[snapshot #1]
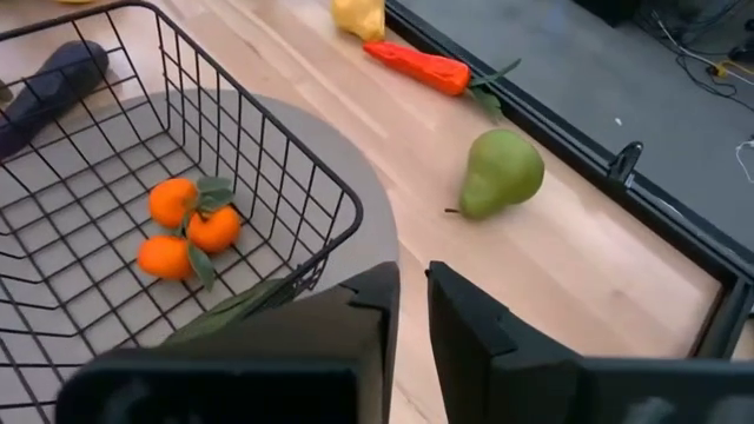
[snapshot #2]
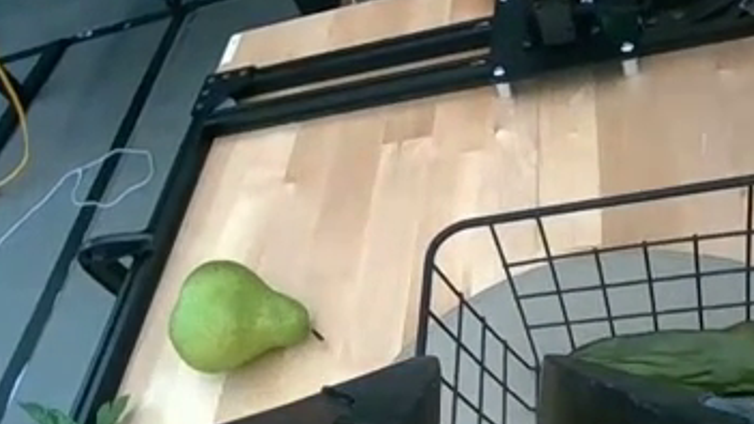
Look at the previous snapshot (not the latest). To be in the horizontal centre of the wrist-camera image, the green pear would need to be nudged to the left.
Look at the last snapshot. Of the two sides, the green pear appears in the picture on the left.
